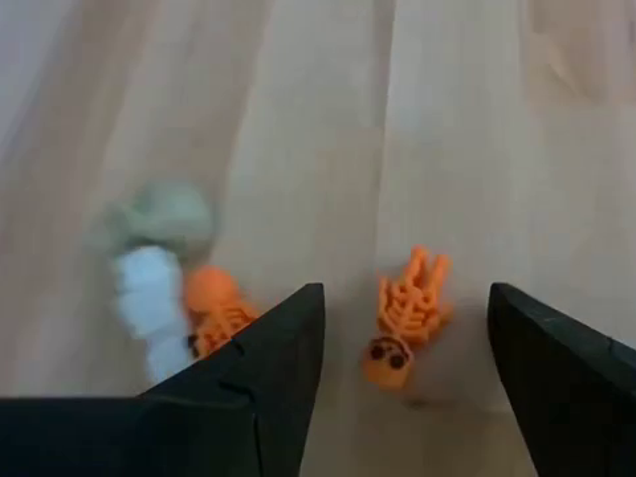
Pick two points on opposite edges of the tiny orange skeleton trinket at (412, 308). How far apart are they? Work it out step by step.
Actual size ≈ 3.5 cm
Opposite edges: (395, 388), (426, 249)
Apparent size = √((426 − 395)² + (388 − 249)²) = 142 px
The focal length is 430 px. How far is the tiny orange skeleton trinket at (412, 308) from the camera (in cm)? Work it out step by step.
Distance from the camera = focal length × actual size ÷ apparent size = 430 × 3.5 ÷ 142 = 10.6 cm
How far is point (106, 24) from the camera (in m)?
0.151
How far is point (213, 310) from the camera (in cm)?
10.0
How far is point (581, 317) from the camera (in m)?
0.105
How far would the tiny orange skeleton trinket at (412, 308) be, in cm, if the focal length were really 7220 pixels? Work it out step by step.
Distance from the camera = focal length × actual size ÷ apparent size = 7220 × 3.5 ÷ 142 = 178.0 cm
